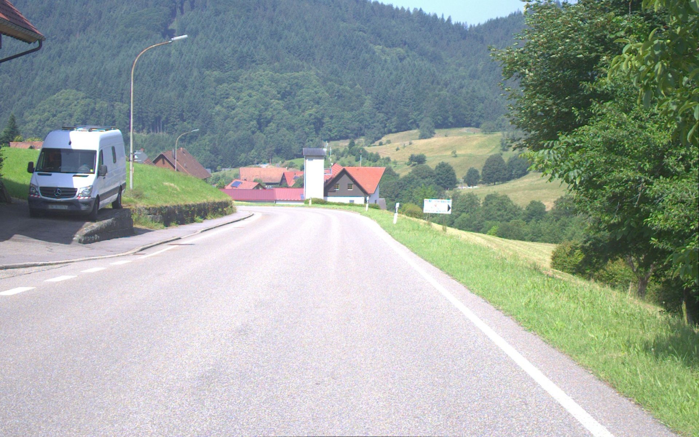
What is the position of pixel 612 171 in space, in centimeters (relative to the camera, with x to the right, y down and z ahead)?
(483, -77, 2271)

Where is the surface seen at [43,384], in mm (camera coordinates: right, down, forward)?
(-2364, 1319, 9707)

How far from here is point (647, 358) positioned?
1088 centimetres

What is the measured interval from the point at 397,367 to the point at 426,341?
2.02 m

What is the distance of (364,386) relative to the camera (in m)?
9.70

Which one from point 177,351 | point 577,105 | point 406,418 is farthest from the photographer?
point 577,105

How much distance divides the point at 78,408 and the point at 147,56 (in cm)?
4023

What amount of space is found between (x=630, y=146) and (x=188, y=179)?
4444cm

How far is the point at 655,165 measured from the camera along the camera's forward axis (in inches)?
799

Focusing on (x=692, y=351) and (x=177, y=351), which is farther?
(x=177, y=351)

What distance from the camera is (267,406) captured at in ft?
28.7

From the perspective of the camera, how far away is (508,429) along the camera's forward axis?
807 cm

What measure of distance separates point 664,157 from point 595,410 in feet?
40.9

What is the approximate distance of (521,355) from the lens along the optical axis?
1175 cm

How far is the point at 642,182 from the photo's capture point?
2076 cm

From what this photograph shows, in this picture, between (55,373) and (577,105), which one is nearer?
(55,373)

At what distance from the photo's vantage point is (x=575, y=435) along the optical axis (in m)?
7.90

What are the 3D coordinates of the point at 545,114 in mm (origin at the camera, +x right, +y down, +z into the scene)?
(3978, -1984, 25029)

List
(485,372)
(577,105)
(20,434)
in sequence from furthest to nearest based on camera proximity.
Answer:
1. (577,105)
2. (485,372)
3. (20,434)

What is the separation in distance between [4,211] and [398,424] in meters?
30.6

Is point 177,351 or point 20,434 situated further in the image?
point 177,351

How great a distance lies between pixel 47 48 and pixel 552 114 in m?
20.8

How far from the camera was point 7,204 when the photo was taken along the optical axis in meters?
38.4
